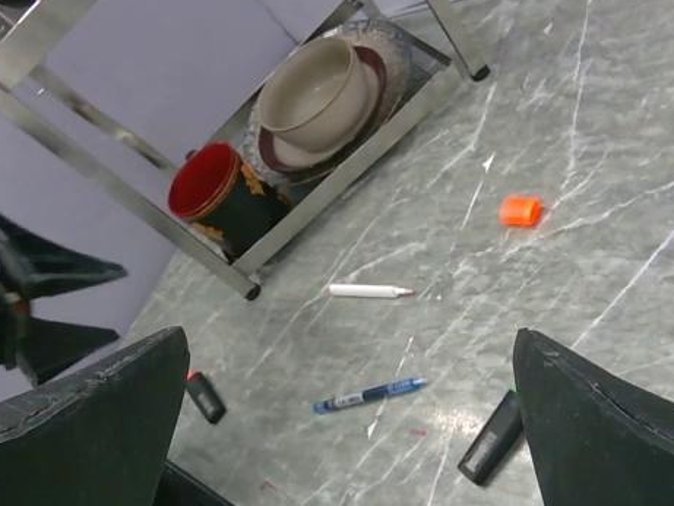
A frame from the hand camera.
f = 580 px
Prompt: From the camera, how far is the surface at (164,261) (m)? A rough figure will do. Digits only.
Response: 0.94

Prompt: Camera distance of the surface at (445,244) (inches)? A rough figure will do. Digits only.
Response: 23

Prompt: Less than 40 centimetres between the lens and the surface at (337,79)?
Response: No

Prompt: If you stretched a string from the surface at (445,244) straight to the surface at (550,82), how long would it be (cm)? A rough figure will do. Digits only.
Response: 22

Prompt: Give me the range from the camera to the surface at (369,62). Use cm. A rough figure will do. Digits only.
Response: 74

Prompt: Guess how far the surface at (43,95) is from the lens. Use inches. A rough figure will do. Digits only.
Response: 32

